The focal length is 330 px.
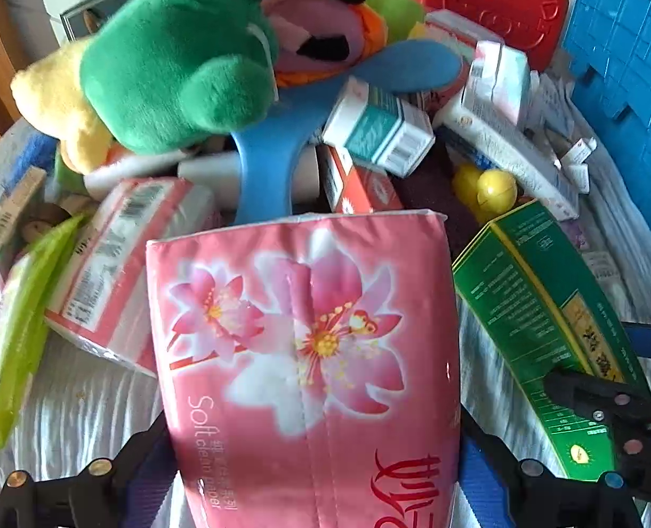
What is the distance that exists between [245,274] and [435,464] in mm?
76

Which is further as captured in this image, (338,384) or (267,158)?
(267,158)

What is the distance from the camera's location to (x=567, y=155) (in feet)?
0.69

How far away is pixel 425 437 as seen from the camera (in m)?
0.08

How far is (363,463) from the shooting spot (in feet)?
0.25

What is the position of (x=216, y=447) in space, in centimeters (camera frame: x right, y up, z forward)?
(-3.1, -5.0, 7.7)

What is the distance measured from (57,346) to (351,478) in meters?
0.21

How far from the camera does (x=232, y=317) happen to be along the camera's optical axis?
82mm

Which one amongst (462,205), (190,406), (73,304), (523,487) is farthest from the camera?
(462,205)

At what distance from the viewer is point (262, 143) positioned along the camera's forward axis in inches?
6.75

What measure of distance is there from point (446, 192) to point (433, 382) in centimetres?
13.7

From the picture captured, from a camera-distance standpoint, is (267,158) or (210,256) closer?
(210,256)

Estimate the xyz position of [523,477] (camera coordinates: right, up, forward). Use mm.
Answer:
(53, -53, 60)

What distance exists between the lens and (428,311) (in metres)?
0.08

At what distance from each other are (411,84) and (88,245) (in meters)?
0.22

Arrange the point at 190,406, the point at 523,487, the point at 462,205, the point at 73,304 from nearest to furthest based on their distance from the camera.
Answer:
the point at 523,487, the point at 190,406, the point at 73,304, the point at 462,205

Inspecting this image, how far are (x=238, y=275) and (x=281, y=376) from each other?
0.03m

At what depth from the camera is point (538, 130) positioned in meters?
0.23

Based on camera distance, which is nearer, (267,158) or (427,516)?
(427,516)

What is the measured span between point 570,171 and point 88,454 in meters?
0.40

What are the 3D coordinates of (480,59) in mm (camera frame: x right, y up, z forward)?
(103, 141, 171)

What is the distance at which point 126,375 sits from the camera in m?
0.16

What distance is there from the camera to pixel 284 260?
0.08m
